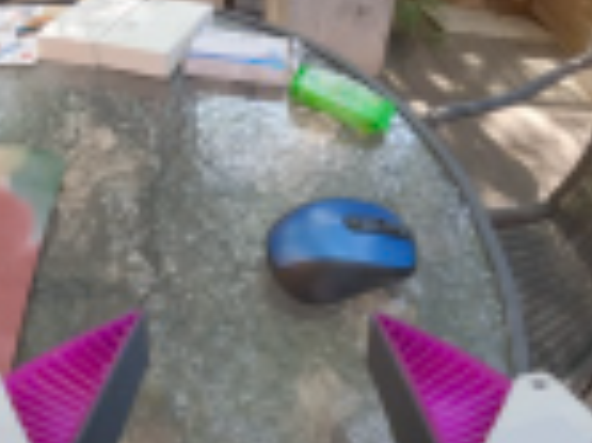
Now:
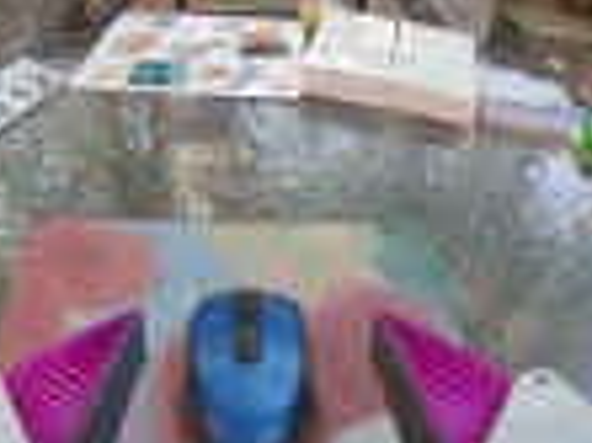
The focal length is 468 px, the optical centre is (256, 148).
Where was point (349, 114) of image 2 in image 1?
[65, 72]
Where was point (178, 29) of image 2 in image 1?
out of view
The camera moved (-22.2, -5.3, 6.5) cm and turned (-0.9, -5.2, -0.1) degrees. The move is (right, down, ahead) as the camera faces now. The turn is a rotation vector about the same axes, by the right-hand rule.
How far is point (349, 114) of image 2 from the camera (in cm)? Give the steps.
Match in image 1: (65, 72)
Lens distortion: too large to triangulate
Estimated depth ≈ 37.3 cm
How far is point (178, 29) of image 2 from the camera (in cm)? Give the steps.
Match in image 1: out of view, so can't triangulate
Estimated depth ≈ 48.6 cm
